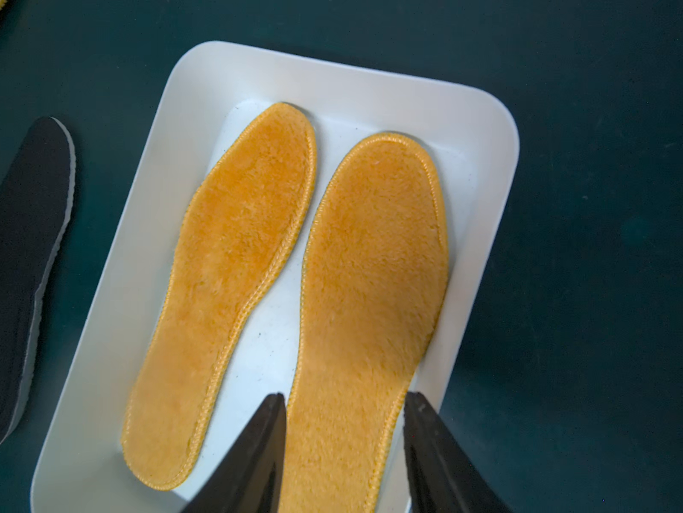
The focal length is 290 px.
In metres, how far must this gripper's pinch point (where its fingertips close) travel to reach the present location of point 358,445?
0.08

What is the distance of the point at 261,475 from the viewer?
78 mm

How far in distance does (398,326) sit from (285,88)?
0.496ft

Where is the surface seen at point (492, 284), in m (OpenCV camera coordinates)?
(0.082, 0.014, 0.159)

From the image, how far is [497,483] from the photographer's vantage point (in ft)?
0.49

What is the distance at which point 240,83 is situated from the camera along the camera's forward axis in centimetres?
18.9

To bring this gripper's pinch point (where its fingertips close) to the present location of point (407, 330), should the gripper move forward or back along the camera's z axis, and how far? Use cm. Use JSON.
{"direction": "forward", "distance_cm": 5.7}

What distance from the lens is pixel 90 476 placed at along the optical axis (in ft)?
0.60

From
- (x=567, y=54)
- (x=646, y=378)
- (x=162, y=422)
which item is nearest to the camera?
(x=646, y=378)

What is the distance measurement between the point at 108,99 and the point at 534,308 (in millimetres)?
335

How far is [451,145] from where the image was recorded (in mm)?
165

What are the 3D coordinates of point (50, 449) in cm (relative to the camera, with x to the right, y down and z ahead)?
(-17.2, 10.5, 16.5)

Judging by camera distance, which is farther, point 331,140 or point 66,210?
point 66,210

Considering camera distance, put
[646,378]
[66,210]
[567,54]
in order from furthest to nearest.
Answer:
[66,210], [567,54], [646,378]

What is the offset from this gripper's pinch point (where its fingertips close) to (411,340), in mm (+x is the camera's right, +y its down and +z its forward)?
(39, -8, 56)

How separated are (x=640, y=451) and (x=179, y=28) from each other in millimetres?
376

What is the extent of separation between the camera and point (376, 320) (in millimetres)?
159

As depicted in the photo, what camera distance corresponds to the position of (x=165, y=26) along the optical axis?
0.22 meters

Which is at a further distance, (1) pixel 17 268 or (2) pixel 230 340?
(1) pixel 17 268

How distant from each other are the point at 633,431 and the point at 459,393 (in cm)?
7.7

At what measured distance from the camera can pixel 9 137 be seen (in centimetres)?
24.7

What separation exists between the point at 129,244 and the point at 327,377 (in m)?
0.14

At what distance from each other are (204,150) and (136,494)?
8.53 inches

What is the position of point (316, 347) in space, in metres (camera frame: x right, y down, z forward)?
(-0.014, 0.048, 0.164)

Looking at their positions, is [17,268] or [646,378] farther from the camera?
[17,268]

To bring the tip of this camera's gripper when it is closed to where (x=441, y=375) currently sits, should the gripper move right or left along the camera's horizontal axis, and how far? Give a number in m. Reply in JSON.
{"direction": "right", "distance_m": 0.049}

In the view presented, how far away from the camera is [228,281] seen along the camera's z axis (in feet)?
0.60
